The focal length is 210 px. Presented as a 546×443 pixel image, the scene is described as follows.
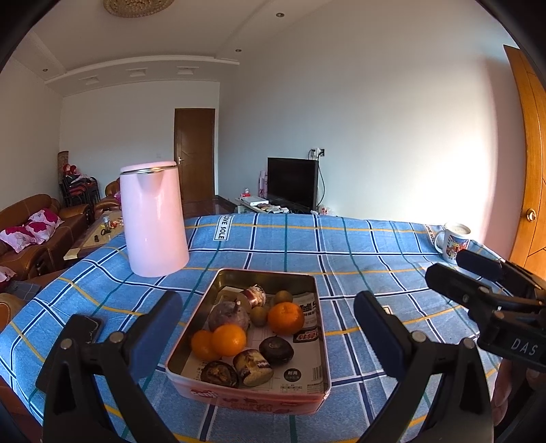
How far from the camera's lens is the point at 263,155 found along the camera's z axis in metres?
2.640

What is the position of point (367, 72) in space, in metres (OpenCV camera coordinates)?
(0.772, -1.233, 1.104)

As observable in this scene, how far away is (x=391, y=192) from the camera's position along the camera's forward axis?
4.153 ft

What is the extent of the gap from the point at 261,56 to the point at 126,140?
9.389 feet

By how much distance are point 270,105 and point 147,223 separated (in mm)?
2560

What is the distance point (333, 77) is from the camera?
139.5 centimetres

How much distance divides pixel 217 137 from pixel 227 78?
1.338 meters

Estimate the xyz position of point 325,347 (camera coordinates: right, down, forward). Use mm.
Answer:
(58, 113, 179)

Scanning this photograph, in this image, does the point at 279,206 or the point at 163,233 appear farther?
the point at 279,206

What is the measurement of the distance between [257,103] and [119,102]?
2811mm

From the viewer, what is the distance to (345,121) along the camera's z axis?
145.1cm

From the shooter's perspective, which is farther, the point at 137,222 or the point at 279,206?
the point at 279,206

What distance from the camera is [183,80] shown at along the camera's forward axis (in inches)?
125.99

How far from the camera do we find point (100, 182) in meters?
2.981

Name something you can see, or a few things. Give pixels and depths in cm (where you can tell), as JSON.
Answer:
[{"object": "table", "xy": [358, 245], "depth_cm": 48.4}, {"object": "dark round fruit", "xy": [276, 350], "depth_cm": 20.0}, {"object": "dark phone", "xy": [89, 327]}, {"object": "pink kettle", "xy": [154, 218], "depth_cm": 33.5}]

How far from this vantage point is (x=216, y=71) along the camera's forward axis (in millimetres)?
3045

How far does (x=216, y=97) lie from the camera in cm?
374.4
